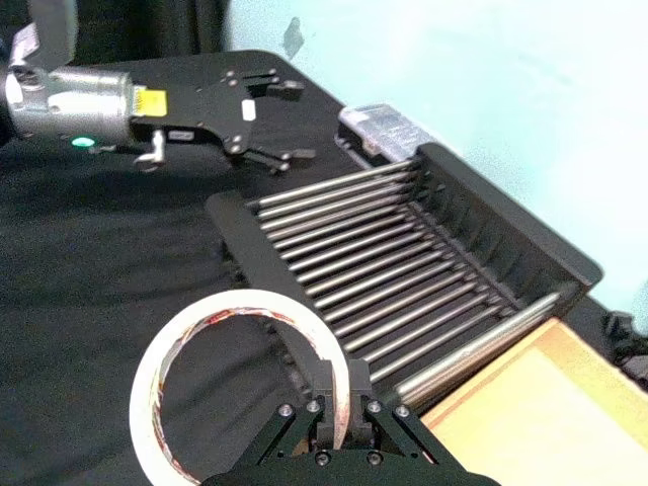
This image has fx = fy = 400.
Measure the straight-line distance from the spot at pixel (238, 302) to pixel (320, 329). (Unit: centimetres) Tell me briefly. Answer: Roughly 4.1 centimeters.
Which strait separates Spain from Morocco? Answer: The Strait of Gibraltar separates Spain from Morocco.
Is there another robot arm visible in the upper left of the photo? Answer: Yes, there is.
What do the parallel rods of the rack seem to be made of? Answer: Shiny metal
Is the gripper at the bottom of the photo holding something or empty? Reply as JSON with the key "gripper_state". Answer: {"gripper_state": "holding something"}
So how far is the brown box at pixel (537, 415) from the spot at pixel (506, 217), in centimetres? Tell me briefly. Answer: Approximately 17.0 centimeters.
